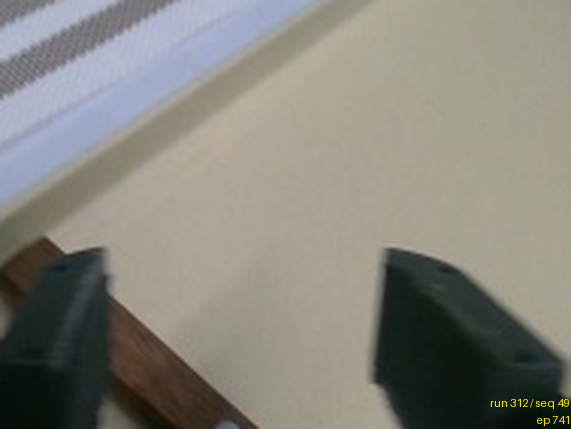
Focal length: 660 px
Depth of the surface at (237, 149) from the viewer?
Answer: 7.5 inches
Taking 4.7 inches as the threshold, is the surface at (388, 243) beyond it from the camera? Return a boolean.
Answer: True
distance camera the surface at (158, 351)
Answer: 5.2 inches
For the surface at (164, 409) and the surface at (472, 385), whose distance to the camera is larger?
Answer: The surface at (164, 409)
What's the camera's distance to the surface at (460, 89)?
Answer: 9.4 inches
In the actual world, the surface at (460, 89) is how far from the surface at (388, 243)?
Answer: 3.1 inches
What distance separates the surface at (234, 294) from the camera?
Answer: 6.4 inches
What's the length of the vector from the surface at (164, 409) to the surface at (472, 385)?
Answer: 2.7 inches
